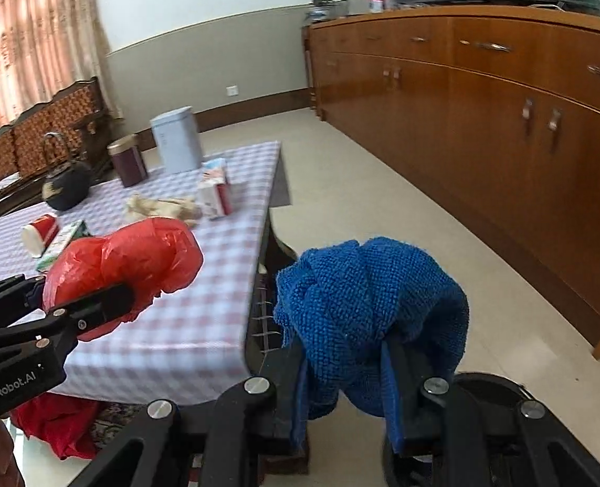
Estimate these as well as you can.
What's the camera's distance to the spot at 229,15?
A: 216 centimetres
B: 327 centimetres
Answer: A
Estimate depth: the spot at 214,383.
A: 27 centimetres
B: 13 centimetres
C: 6 centimetres
Answer: A
Need the camera-distance difference: the spot at 513,75 minus the spot at 592,203.
A: 6 centimetres
B: 22 centimetres
C: 11 centimetres
D: 3 centimetres
Answer: C
Tell me how far into the scene the spot at 443,285 sits, measured from the camera.
A: 11 centimetres
B: 6 centimetres
Answer: A
